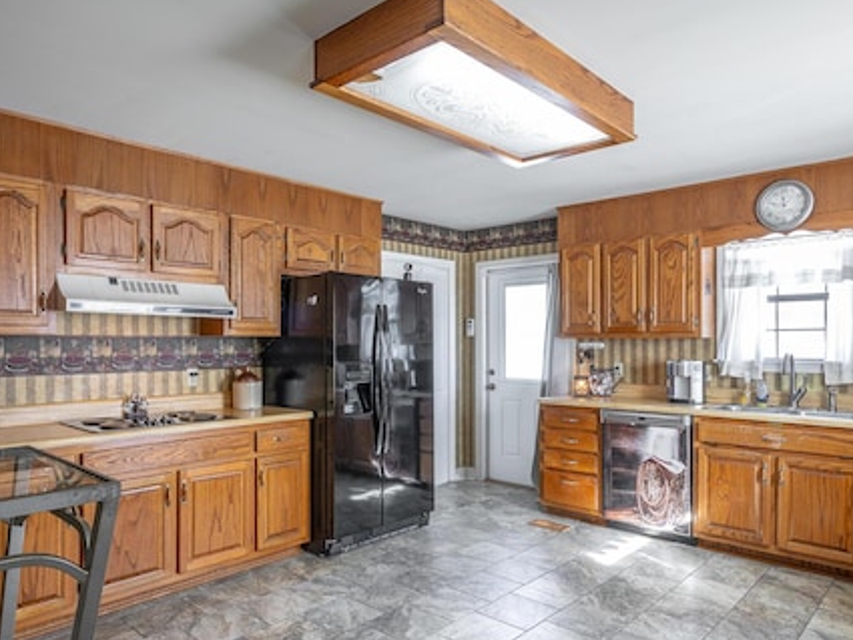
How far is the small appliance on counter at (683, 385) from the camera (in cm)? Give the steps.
Opposite edges: (686, 359), (686, 403)
True size ≈ 31.1 cm
Apparent size = 403 - 359 = 44 px
Focal length ≈ 610 px
Distance from the camera = focal length · true size / apparent size = 610 · 31.1 / 44 = 431.2 cm
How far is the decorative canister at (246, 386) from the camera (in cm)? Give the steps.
Opposite edges: (246, 367), (246, 411)
True size ≈ 28.6 cm
Apparent size = 411 - 367 = 44 px
Distance from the camera = focal length · true size / apparent size = 610 · 28.6 / 44 = 396.5 cm
